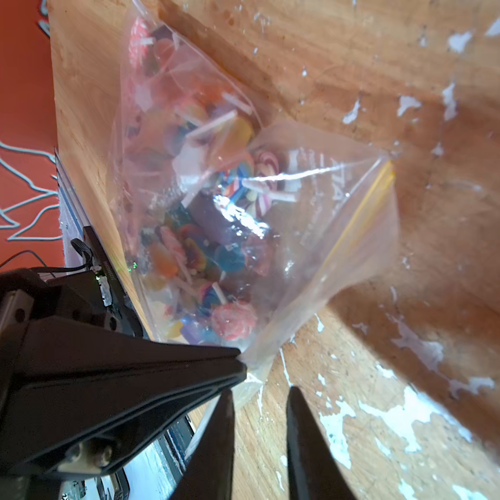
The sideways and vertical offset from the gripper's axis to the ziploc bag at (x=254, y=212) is 0.4 cm to the left and 4.3 cm up.
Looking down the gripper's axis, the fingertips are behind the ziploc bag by 5.5 cm.
